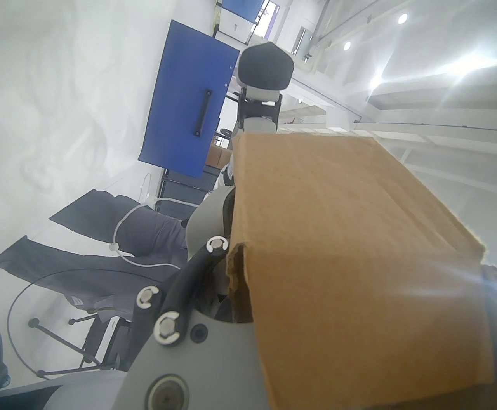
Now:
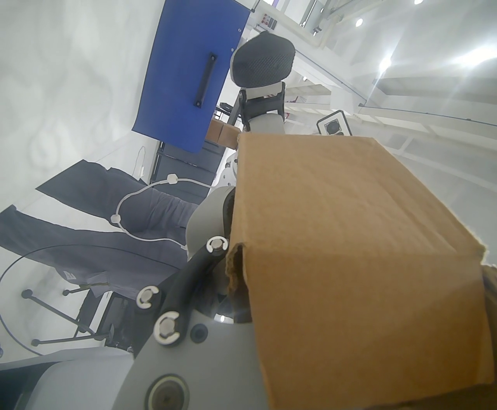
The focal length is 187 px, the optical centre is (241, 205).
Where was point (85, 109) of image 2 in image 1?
[96, 145]
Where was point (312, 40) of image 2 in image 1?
[304, 66]
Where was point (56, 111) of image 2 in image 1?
[72, 148]
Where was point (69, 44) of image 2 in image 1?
[83, 93]
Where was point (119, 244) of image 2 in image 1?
[125, 267]
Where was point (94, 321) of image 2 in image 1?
[100, 350]
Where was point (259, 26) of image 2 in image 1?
hidden
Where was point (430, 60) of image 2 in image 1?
[419, 73]
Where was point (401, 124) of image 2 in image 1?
[398, 137]
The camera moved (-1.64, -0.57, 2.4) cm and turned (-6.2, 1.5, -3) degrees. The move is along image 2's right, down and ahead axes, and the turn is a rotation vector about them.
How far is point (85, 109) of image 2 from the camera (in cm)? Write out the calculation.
In image 1: (96, 145)
Lens distortion: too large to triangulate
Depth by eye ≈ 23.5 cm
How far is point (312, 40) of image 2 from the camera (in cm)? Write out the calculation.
In image 1: (304, 66)
Lens distortion: too large to triangulate
Depth by eye ≈ 462.9 cm
